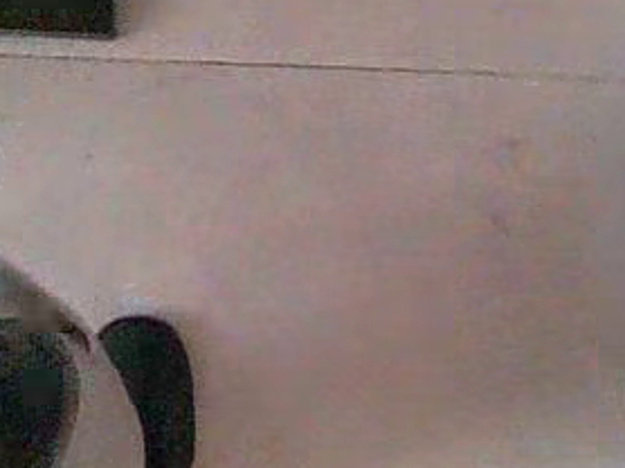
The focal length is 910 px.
Identify whichever of pixel (23, 329) and pixel (473, 367) lies farther from the camera. -> Pixel (473, 367)
Please tell me the depth of pixel (261, 464) as seen from the camera. Round it. -> Roughly 58 cm
Taking 140 cm as the threshold, is pixel (207, 178) beyond it from the camera? -> Nope
distance camera pixel (435, 379)
Round it. -> Roughly 59 cm
Camera distance of pixel (547, 100)? Round it. -> Roughly 59 cm
Need depth of pixel (428, 3) from the camera. Round it. -> Roughly 58 cm
Pixel (473, 367) is how far from pixel (207, 178)? Round it. -> Roughly 21 cm
